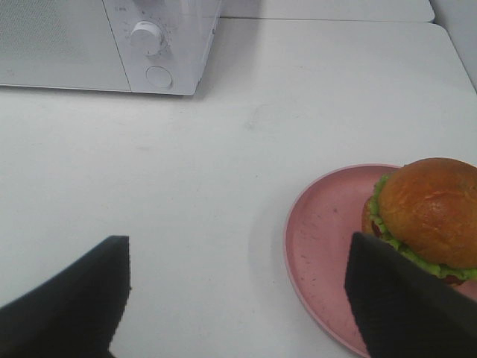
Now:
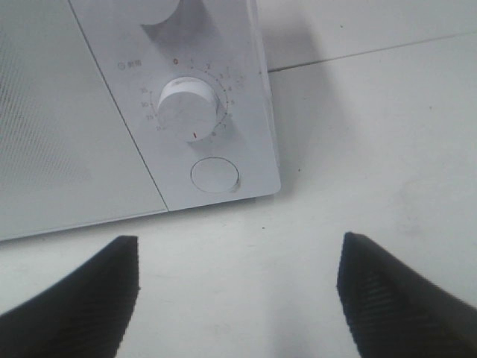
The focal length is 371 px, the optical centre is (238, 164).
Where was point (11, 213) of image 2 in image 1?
[41, 73]
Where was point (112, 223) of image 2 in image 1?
[98, 92]
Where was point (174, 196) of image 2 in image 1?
[135, 83]
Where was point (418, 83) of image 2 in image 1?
[306, 50]
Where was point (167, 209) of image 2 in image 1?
[131, 90]
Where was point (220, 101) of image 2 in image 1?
[164, 38]
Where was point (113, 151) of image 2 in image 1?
[105, 50]
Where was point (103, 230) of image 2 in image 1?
[93, 95]
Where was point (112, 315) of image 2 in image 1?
on the gripper
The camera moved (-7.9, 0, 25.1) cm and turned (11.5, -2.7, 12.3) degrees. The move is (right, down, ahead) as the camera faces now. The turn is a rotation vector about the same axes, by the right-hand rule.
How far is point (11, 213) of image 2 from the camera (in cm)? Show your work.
Match in image 1: (41, 73)
Lens distortion: small
With the camera's turn undone = (41, 73) rotated by (-11.5, 2.7, -12.3) degrees = (60, 190)
Shift in x = 60 − 11 = 49 px
Pixels from centre = 60 − 238 = -178 px
Depth = (focal length × move right − pixels from centre × move ahead) ÷ shift = (371 × (-7.9) − (-178) × 25.1) ÷ 49 = (-2930.9 − (-4467.8)) ÷ 49 = 1536.9 ÷ 49 = 31.4 cm
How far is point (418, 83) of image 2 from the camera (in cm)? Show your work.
Match in image 1: (306, 50)
Lens distortion: small
With the camera's turn undone = (306, 50) rotated by (-11.5, 2.7, -12.3) degrees = (304, 114)
Shift in x = 304 − 418 = -114 px
Pixels from centre = 304 − 238 = 66 px
Depth = (focal length × move right − pixels from centre × move ahead) ÷ shift = (371 × (-7.9) − 66 × 25.1) ÷ (-114) = (-2930.9 − 1656.6) ÷ (-114) = -4587.5 ÷ (-114) = 40.2 cm
